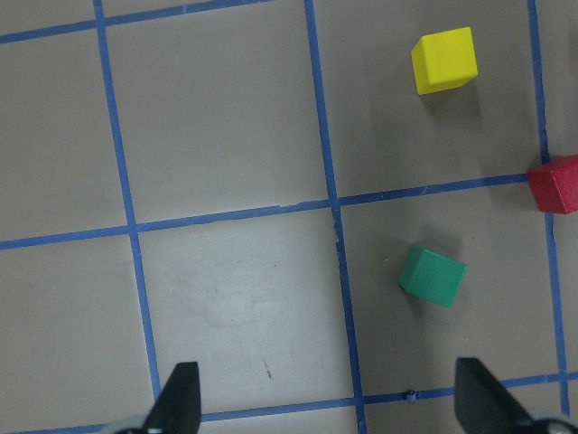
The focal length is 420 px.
Q: In which lateral direction, left or right, does the red block sit relative to the gripper?
(a) left
(b) right
A: (b) right
Q: What's the approach distance from the fingertips to the red block?
(a) 11.0 inches
(b) 22.9 inches
A: (a) 11.0 inches
Q: In the image seen by the wrist camera, must the arm shift upward or downward to aim at the red block?
(a) down
(b) up
A: (b) up
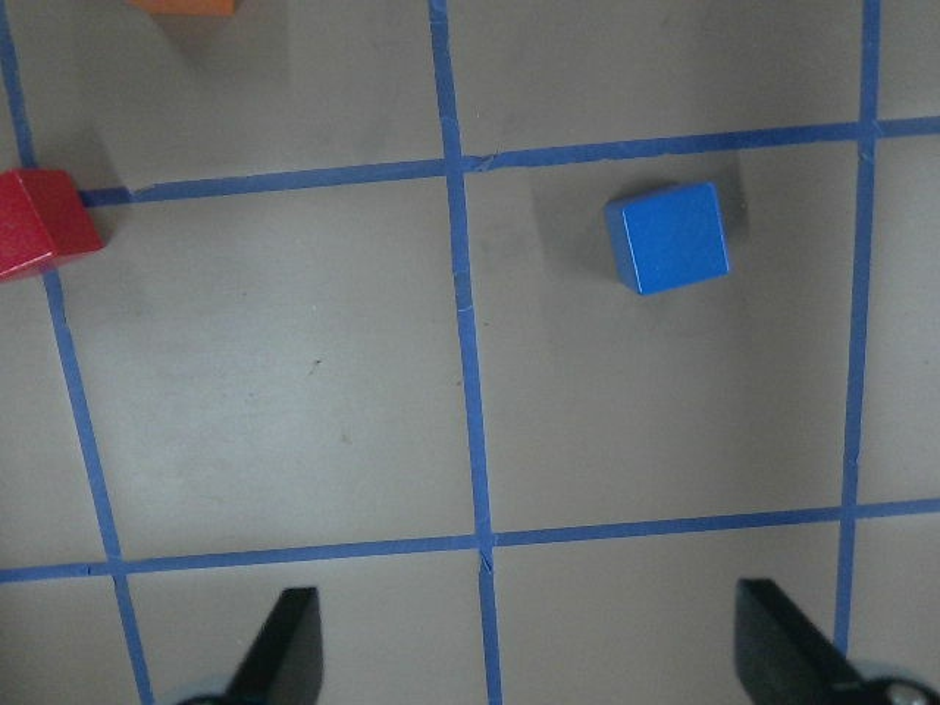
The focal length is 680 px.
Q: In which lateral direction, left or right, does the red block located at (47, 228) sit relative to the gripper?
(a) left
(b) right
A: (a) left
Q: What's the approach distance from the fingertips to the blue block located at (667, 234)?
(a) 8.1 inches
(b) 5.2 inches
A: (a) 8.1 inches
Q: In the image seen by the wrist camera, must the arm shift upward or downward to aim at the blue block located at (667, 234)?
(a) up
(b) down
A: (a) up
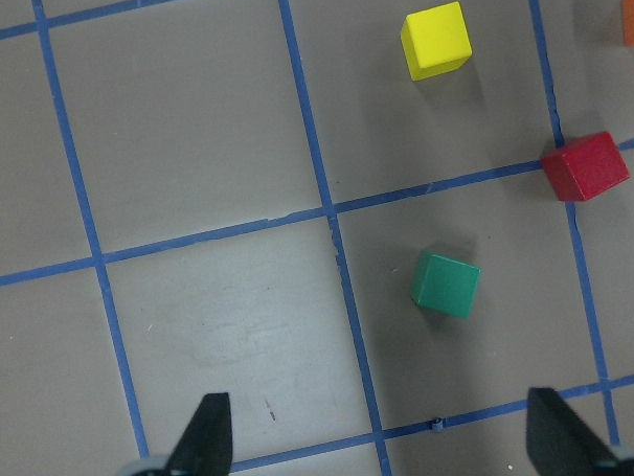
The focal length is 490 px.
Q: In which lateral direction, left or right, does the red block located at (584, 167) sit relative to the gripper?
(a) right
(b) left
A: (a) right
Q: What's the approach distance from the fingertips to the red block located at (584, 167)?
(a) 5.8 inches
(b) 11.6 inches
A: (b) 11.6 inches
Q: In the image seen by the wrist camera, must the arm shift upward or downward to aim at the red block located at (584, 167)?
(a) up
(b) down
A: (a) up
